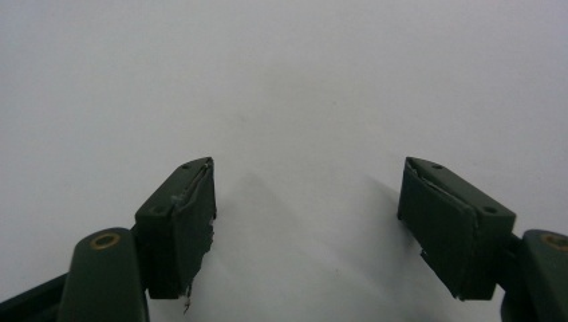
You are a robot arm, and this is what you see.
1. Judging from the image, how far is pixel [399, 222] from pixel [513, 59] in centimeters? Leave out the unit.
11.1
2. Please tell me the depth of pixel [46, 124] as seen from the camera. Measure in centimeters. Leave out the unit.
12.7
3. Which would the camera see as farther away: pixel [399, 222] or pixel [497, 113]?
pixel [497, 113]
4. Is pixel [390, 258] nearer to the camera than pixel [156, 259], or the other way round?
pixel [156, 259]
